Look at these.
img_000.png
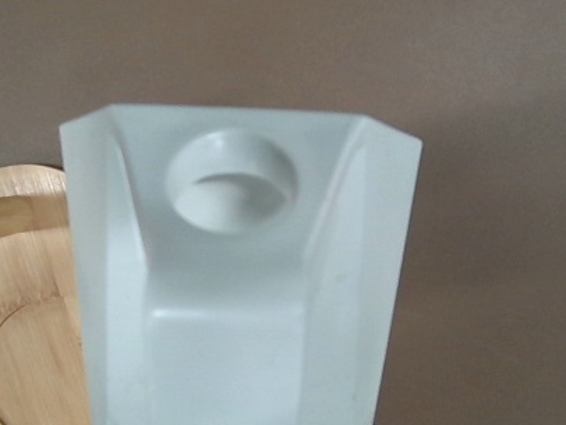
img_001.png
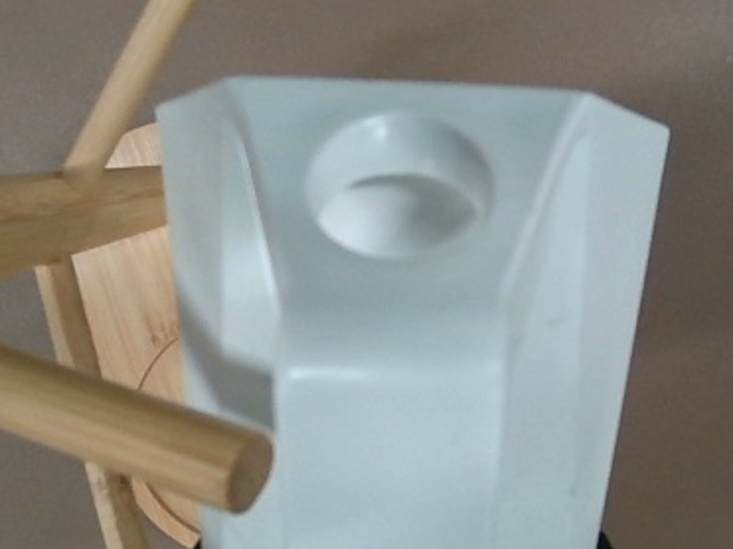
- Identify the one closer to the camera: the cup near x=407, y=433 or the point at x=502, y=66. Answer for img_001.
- The cup near x=407, y=433 sits closer.
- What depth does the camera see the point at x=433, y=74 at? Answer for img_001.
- 35.4 centimetres, roughly.
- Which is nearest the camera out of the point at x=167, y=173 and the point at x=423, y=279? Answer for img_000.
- The point at x=167, y=173, by the look of it.
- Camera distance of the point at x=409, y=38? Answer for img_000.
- Somewhere near 38.3 centimetres.
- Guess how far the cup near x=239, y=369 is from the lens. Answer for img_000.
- About 10.0 centimetres.
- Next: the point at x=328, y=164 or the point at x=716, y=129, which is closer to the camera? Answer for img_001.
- I'd say the point at x=328, y=164.
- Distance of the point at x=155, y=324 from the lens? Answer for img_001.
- Maybe 36.7 centimetres.
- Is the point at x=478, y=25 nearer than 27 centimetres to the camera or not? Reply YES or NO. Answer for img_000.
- NO
